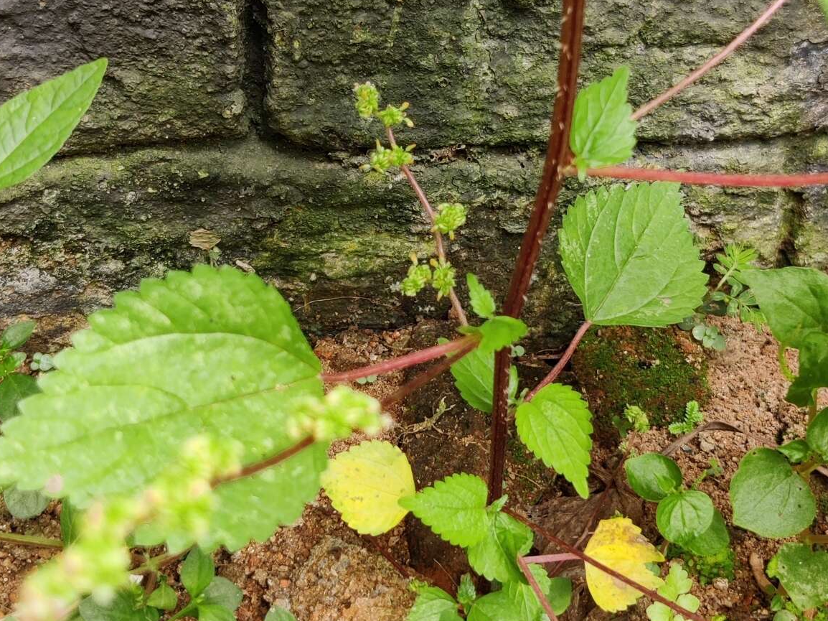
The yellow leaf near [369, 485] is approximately 3.2 centimetres in width.
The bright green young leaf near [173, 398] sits 25.8 centimetres from the camera.
